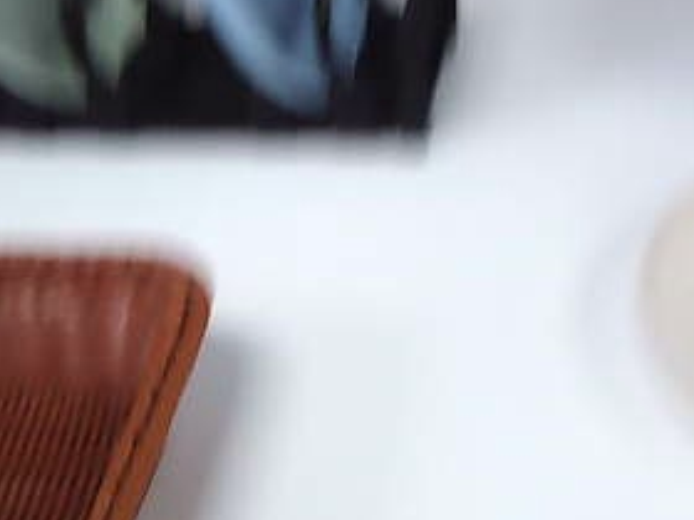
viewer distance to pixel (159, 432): 39 centimetres
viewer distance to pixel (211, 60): 69 centimetres
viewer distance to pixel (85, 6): 64 centimetres
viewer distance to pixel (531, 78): 67 centimetres
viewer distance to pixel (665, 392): 46 centimetres
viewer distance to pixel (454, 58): 70 centimetres
